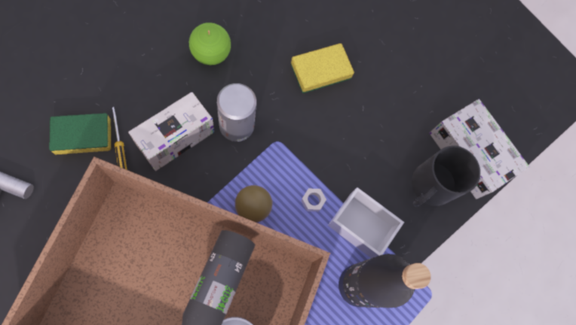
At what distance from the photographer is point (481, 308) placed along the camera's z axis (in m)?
1.652

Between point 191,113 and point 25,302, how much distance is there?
15.20 inches

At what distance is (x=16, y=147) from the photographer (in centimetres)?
88.1

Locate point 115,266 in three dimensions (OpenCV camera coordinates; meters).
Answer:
(-0.295, 0.179, 0.835)

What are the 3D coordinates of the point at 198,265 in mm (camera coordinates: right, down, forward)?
(-156, 179, 849)

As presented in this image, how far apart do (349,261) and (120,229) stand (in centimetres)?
41.0

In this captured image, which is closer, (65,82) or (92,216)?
(92,216)

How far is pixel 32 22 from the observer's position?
0.952m

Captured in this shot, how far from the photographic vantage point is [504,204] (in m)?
1.769

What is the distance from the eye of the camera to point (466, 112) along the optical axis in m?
0.920

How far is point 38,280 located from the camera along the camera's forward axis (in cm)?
72.8

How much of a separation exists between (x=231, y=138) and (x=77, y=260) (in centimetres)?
33.9

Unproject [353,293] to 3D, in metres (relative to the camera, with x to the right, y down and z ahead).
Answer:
(0.104, 0.206, 0.762)

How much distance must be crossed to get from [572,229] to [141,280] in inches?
62.89

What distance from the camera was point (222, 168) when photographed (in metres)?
0.908

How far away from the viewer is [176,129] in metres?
0.843

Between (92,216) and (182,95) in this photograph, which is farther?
(182,95)

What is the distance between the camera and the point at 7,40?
937 millimetres

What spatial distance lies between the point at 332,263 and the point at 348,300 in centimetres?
7.5

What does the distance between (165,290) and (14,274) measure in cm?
25.1
